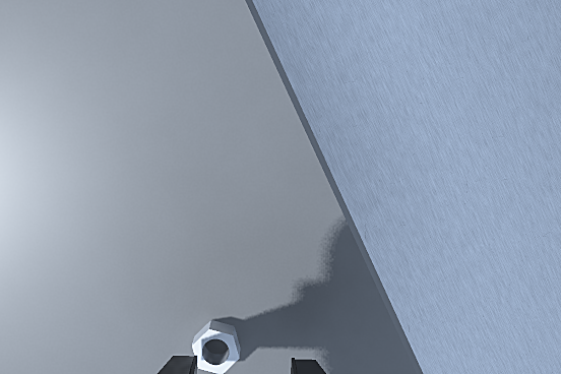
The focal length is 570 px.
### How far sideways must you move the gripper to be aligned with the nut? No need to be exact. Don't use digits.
one centimetre left

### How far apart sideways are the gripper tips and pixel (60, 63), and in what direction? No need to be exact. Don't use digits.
six centimetres left

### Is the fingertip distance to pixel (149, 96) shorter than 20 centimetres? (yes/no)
yes

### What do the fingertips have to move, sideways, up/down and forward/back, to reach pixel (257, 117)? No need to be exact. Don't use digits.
zero centimetres right / seven centimetres up / one centimetre forward

